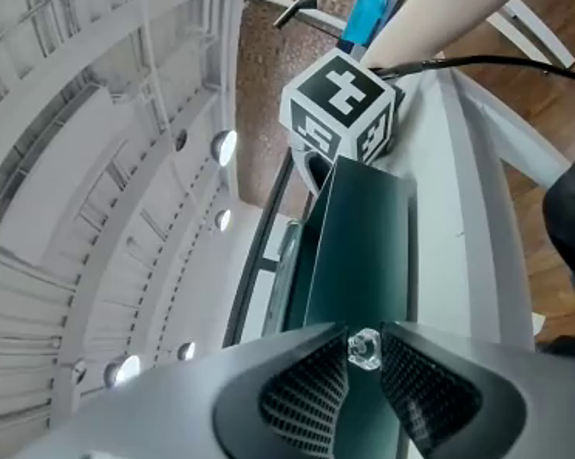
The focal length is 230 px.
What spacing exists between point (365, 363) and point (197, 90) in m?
4.035

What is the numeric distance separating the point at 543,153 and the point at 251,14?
12.043 feet

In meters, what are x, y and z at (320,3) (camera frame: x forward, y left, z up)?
(2.092, -0.224, 2.681)

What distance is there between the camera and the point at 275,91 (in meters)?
3.208

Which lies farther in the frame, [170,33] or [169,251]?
[169,251]

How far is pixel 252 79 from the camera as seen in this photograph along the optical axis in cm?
317.7

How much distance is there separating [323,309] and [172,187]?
3.744 m

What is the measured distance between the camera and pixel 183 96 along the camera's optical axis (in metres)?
2.959

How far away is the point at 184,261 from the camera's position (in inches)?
158.91

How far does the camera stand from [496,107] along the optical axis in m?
0.177

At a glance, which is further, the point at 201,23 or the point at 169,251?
the point at 169,251

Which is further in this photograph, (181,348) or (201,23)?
(181,348)

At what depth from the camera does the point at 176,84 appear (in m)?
2.713

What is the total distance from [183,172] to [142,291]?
5.960ft

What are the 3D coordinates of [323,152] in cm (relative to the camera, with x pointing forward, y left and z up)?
(20.3, -3.1, 7.0)

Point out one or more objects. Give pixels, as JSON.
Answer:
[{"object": "small clear knob", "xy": [360, 351]}]

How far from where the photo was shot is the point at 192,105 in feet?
10.325

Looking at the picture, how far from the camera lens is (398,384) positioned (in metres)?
0.090
